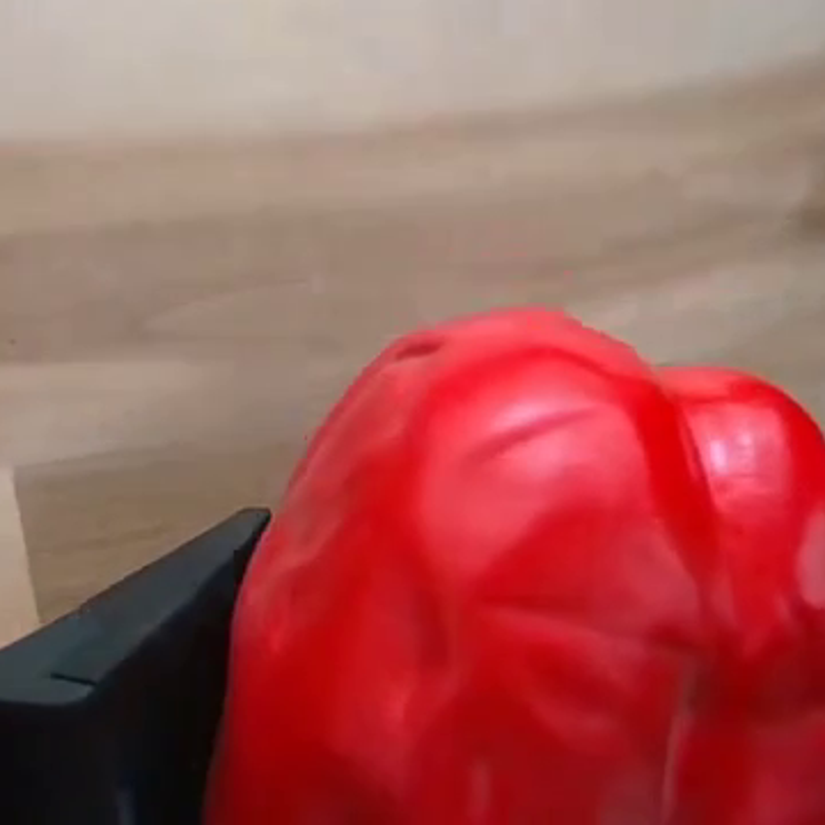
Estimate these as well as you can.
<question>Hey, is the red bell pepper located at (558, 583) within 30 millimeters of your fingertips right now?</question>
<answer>no</answer>
